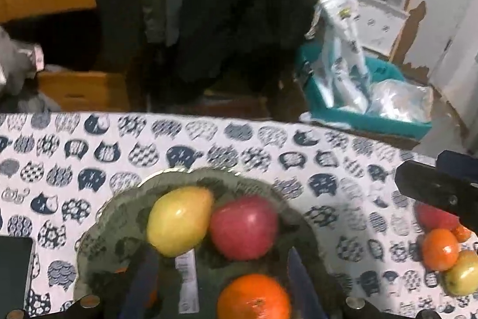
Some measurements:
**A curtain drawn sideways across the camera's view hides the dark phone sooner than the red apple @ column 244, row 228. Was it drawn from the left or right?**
left

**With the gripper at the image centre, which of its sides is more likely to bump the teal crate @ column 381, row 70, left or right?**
right

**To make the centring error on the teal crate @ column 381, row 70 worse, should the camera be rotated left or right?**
left

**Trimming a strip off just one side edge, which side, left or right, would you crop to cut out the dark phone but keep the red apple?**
left

